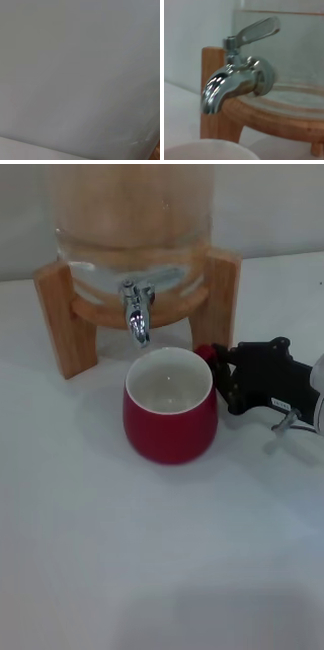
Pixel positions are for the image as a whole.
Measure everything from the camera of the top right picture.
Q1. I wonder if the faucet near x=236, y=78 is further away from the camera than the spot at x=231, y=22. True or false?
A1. false

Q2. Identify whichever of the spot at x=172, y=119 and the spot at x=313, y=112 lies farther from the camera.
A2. the spot at x=172, y=119

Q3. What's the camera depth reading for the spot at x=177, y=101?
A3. about 53.8 cm

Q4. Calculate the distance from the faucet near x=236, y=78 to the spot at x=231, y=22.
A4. about 30.7 cm

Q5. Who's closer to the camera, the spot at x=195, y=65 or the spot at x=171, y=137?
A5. the spot at x=171, y=137

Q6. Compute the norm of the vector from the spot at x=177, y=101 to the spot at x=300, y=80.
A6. about 38.8 cm

